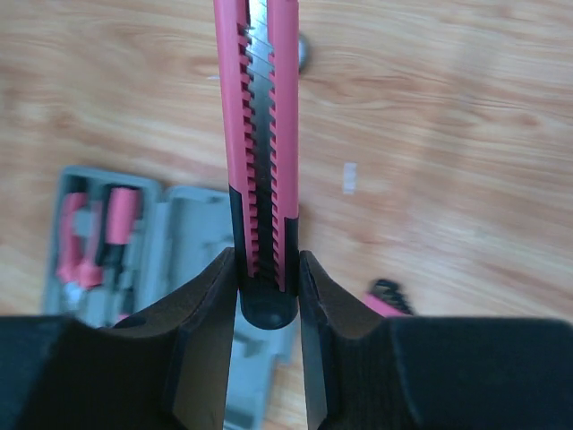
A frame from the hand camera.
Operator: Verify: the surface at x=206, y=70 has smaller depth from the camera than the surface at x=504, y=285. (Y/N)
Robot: N.
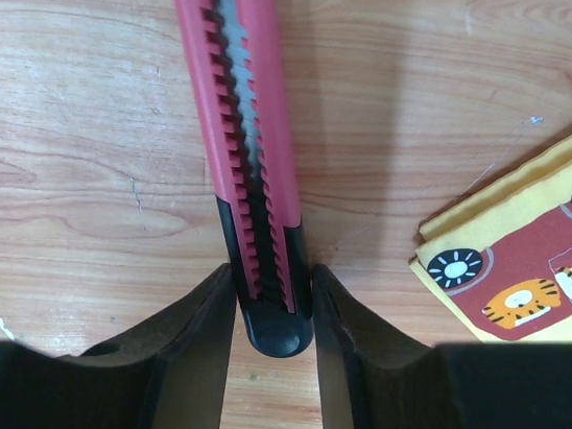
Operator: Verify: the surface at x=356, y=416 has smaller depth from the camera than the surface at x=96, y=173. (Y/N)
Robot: Y.
